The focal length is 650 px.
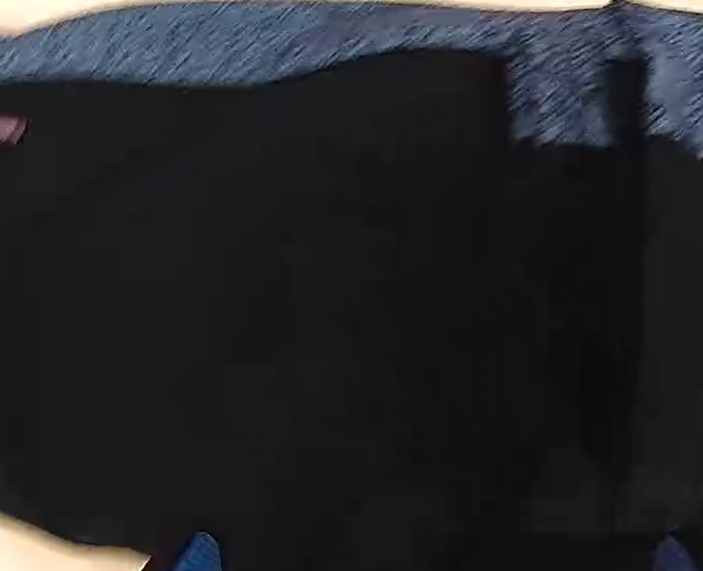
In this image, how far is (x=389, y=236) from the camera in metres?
0.21

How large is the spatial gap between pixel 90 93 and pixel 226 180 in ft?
0.29

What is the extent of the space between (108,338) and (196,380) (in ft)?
0.13

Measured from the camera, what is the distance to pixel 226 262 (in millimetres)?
218

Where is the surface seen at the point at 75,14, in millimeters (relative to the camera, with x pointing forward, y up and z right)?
(298, 142, -146)

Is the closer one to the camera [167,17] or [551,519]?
[551,519]

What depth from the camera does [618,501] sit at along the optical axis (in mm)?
171

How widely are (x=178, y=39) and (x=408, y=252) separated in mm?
143

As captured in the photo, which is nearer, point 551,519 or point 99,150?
point 551,519

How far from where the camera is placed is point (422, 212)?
0.687 feet

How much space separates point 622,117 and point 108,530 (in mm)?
229

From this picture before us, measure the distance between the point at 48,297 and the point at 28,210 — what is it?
42 mm

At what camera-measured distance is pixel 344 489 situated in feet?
0.62

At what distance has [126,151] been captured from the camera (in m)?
0.24

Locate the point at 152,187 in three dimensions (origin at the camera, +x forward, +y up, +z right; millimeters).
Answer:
(234, 37, -74)

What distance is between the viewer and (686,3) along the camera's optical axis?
9.36 inches

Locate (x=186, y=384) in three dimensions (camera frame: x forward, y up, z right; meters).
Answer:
(0.209, -0.032, -0.055)

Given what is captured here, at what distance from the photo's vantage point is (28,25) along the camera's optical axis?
0.990ft

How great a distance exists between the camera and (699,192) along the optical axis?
18.9 centimetres

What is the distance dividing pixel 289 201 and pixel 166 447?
0.09 metres

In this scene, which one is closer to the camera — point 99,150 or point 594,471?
point 594,471
